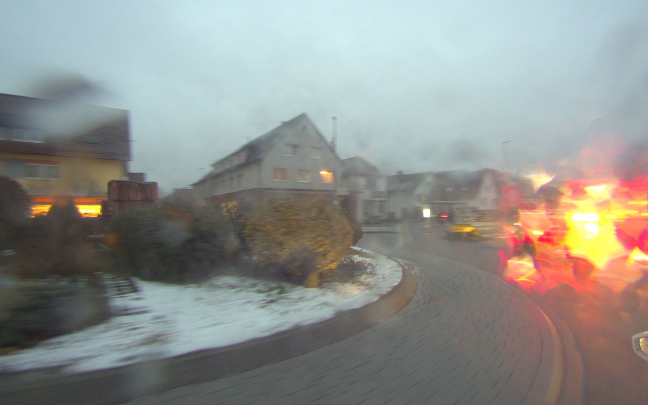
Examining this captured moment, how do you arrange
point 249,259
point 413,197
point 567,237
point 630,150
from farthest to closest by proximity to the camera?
point 413,197 > point 630,150 > point 567,237 > point 249,259

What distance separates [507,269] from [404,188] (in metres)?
45.8

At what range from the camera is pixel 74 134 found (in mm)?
29301

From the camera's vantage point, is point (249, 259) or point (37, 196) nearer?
point (37, 196)

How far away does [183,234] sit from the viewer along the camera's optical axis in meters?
5.60

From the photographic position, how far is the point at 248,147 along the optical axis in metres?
41.2

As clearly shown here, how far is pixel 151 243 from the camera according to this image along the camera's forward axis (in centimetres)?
549

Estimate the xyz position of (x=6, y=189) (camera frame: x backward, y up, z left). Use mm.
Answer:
(-4955, 224, 4768)

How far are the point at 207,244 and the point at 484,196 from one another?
6762 centimetres

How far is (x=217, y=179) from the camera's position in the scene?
51.8 m

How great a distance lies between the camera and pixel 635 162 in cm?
3395

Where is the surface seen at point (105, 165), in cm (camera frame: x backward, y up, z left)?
(-2926, 332, 1950)

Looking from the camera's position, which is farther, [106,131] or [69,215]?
[106,131]

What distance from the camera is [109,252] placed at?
5582mm

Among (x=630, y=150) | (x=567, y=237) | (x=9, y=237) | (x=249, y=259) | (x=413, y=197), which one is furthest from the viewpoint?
(x=413, y=197)

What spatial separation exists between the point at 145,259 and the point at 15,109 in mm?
35385

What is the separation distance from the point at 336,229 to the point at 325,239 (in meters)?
0.30

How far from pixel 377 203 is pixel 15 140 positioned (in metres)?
37.7

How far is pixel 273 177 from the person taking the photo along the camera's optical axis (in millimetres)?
37054

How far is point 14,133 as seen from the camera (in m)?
26.7

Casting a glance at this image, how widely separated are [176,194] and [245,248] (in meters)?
2.99

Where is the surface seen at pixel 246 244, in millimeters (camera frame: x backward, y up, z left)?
(-6099, -691, 1472)

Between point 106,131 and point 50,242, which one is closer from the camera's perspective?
point 50,242
